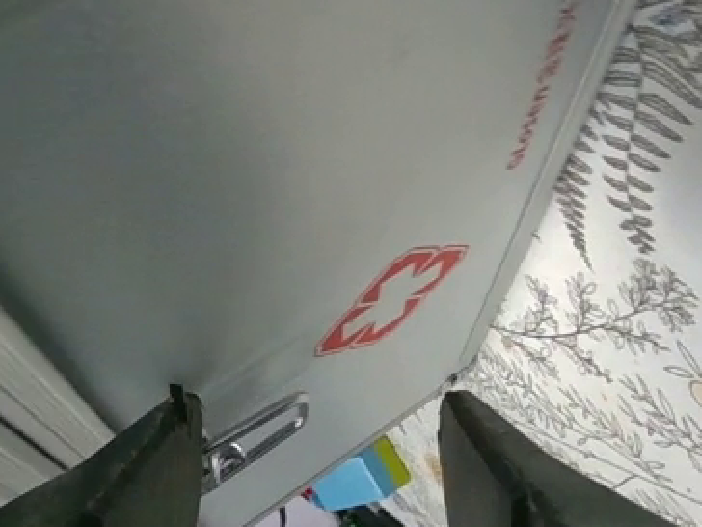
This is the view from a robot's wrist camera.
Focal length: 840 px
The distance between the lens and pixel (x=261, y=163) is 10.8 centimeters.
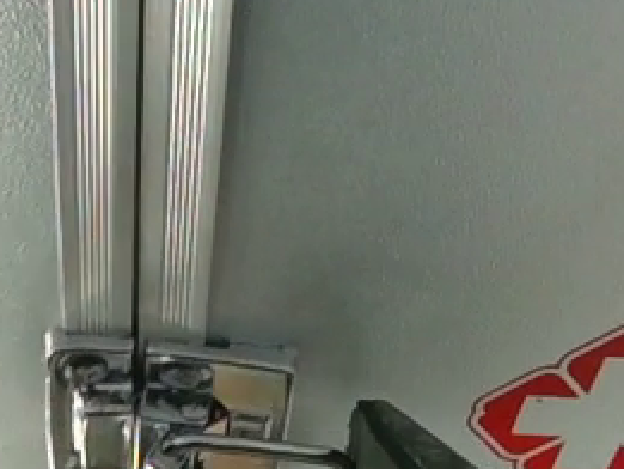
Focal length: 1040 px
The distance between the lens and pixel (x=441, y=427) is 17.9 centimeters.
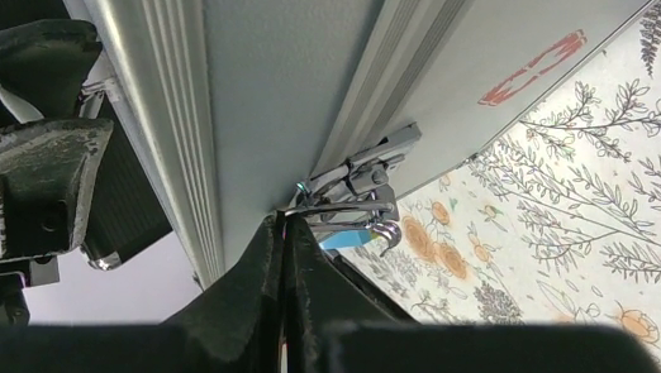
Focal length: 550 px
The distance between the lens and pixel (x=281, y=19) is 6.5 centimeters.
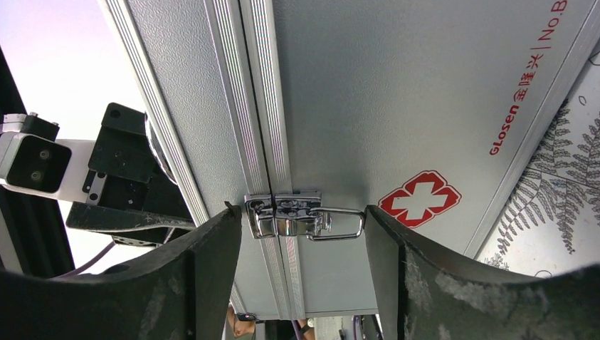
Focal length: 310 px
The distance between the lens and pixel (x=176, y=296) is 7.5 centimeters.
